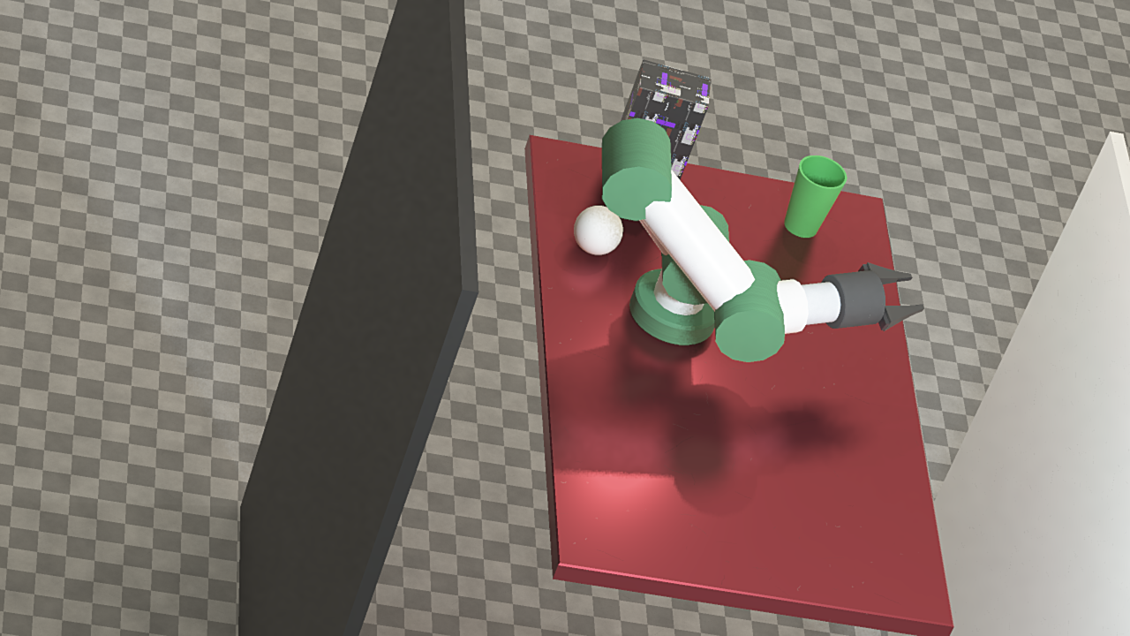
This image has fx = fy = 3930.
**What's the 3D distance the cup at [813, 194] to the ball at [598, 230]? Use a full sentence.**
As the crow flies, the cup at [813, 194] to the ball at [598, 230] is 0.33 m.

**What's the 3D distance point [669, 292] to point [872, 266]? Use a full sentence.**
As the crow flies, point [669, 292] to point [872, 266] is 0.28 m.

**What's the 3D distance point [695, 318] to point [659, 76]? Use a full sentence.**
As the crow flies, point [695, 318] to point [659, 76] is 0.36 m.

**What's the 3D distance point [268, 605] to point [83, 157]? Use a full sentence.**
As the crow flies, point [268, 605] to point [83, 157] is 1.20 m.

**Estimate the distance from the camera to point [872, 266]. Use a full sentence.**
The depth of point [872, 266] is 5.26 m.

**Guess how far the cup at [813, 194] is from the lens. Use a full sentence.**
The scene depth at the cup at [813, 194] is 5.44 m.

**Taking 4 m as the threshold, is the ball at [598, 230] beyond it from the camera?**
yes

